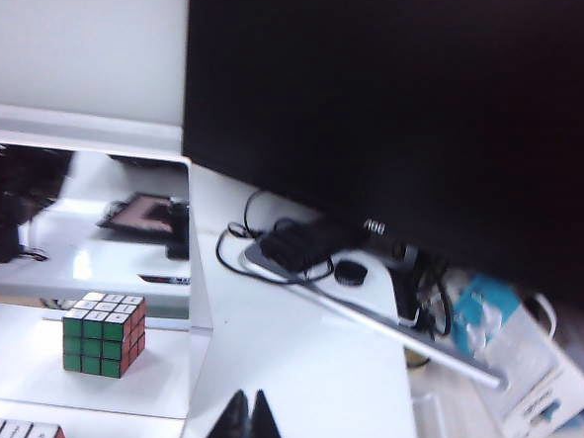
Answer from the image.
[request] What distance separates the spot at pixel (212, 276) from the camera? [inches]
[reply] 21.3 inches.
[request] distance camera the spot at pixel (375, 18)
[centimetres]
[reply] 39.7 centimetres.
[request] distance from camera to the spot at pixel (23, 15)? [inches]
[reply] 22.9 inches.
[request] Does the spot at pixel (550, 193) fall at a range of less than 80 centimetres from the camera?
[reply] Yes.
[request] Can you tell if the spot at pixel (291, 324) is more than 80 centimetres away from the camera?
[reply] No.
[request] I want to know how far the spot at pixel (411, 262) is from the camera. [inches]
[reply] 21.6 inches.
